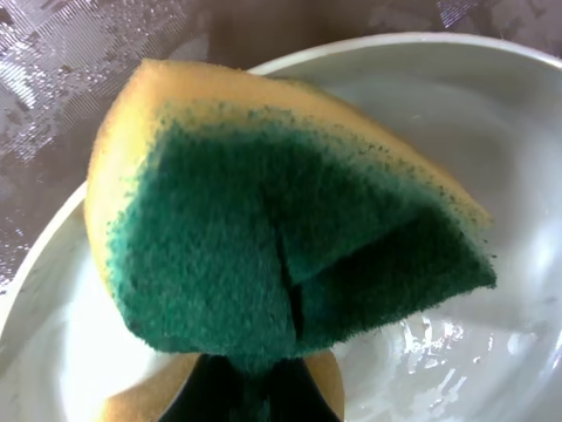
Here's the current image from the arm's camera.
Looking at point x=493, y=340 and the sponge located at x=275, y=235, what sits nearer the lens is the sponge located at x=275, y=235.
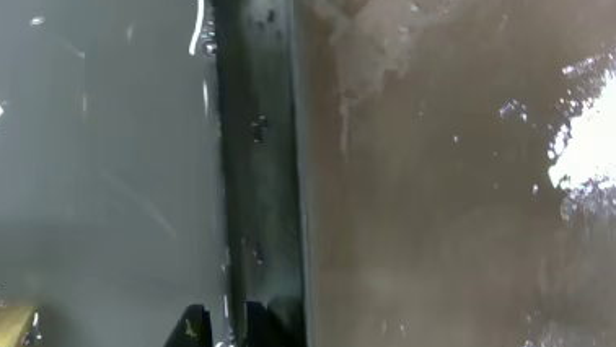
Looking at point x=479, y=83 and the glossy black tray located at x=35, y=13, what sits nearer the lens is the glossy black tray located at x=35, y=13.
